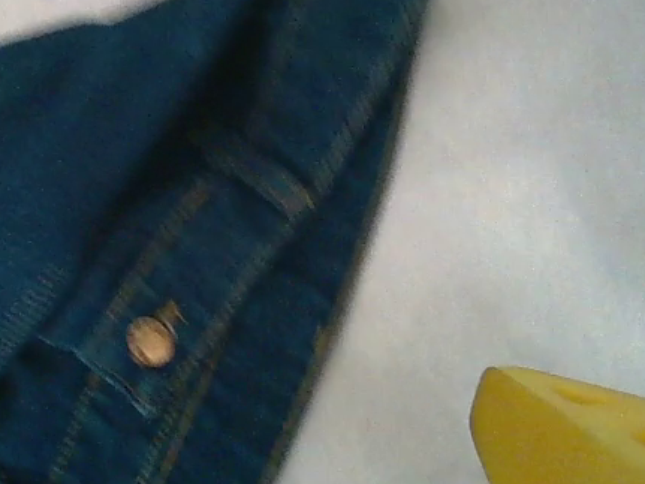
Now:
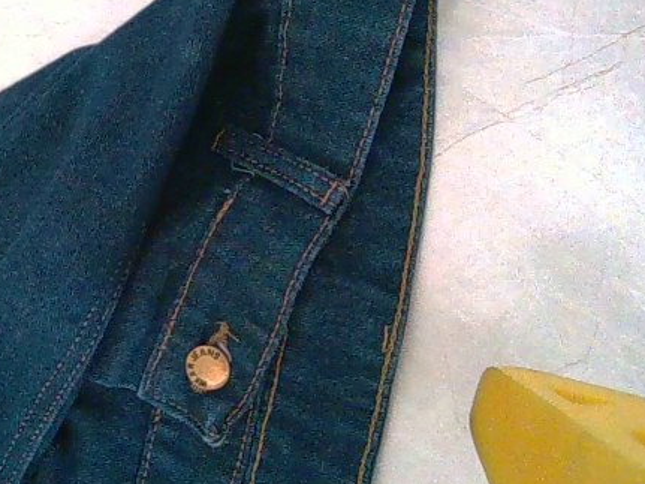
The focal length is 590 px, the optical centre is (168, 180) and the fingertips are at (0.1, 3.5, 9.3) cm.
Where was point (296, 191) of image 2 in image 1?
[263, 192]
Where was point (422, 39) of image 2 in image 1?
[398, 80]
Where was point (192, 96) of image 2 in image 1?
[188, 90]
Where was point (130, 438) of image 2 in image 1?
[64, 396]
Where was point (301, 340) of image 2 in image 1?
[240, 329]
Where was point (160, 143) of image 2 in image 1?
[150, 126]
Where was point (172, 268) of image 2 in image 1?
[134, 243]
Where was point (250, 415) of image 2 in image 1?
[181, 391]
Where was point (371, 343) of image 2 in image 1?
[303, 342]
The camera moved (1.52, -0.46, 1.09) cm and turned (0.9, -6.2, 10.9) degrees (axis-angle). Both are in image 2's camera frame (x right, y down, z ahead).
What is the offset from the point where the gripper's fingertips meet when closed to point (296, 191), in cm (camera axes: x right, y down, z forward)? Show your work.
Same point in image 1: (263, 192)
Lens distortion: small
Corrected for the turn = (263, 192) rotated by (-0.9, 6.2, -10.9) degrees = (331, 177)
Parallax in x = 331 - 296 = 35 px
Pixels from centre = 331 - 168 = 163 px
Depth = (focal length · move right - pixels from centre · move ahead) / parallax = (590 · 1.52 - 163 · 1.09) / 35 = (896.8 - 177.67) / 35 = 719.13 / 35 = 20.5 cm
Right of the camera = (x - centre x) · depth / focal length = (296 - 168) · 20.5 / 590 = 4.4 cm
Down from the camera = (y - centre y) · depth / focal length = (191 - 180) · 20.5 / 590 = 0.4 cm
From the fingertips = (right, down, depth) - fingertips = (4.4, 0.4, 20.5) - (0.1, 3.5, 9.3) = (4.3, -3.1, 11.2) cm
Would the fingertips close on that exact spot? no
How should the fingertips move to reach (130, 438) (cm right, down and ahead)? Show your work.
Same point in image 1: (64, 396)
Lens distortion: small
Corrected for the turn = (64, 396) rotated by (-0.9, 6.2, -10.9) degrees = (171, 414)
Parallax in x = 171 - 130 = 41 px
Pixels from centre = 171 - 168 = 3 px
Depth = (focal length · move right - pixels from centre · move ahead) / parallax = (590 · 1.52 - 3 · 1.09) / 41 = (896.8 - 3.27) / 41 = 893.53 / 41 = 21.8 cm
Right of the camera = (x - centre x) · depth / focal length = (130 - 168) · 21.8 / 590 = -1.4 cm
Down from the camera = (y - centre y) · depth / focal length = (438 - 180) · 21.8 / 590 = 9.5 cm
From the fingertips = (right, down, depth) - fingertips = (-1.4, 9.5, 21.8) - (0.1, 3.5, 9.3) = (-1.5, 6.0, 12.5) cm
Would the fingertips close on that exact spot? no
